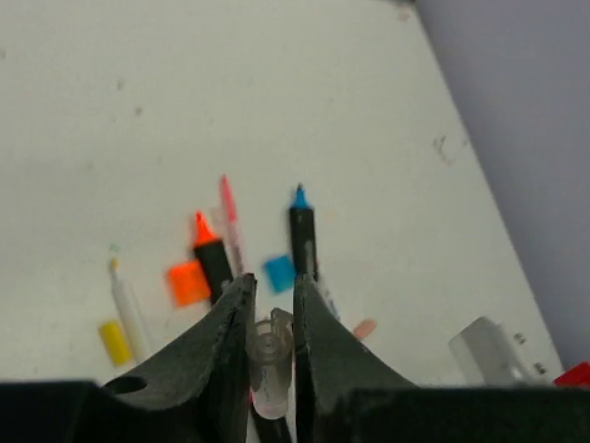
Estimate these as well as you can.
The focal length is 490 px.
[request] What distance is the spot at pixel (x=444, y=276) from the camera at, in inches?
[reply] 23.6
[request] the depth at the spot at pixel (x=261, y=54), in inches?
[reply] 21.0
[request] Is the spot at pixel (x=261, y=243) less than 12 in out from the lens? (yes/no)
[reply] No
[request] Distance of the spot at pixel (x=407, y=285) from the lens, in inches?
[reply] 21.8
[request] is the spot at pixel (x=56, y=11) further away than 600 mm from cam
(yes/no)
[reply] No
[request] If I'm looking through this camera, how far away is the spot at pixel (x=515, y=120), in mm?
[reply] 751
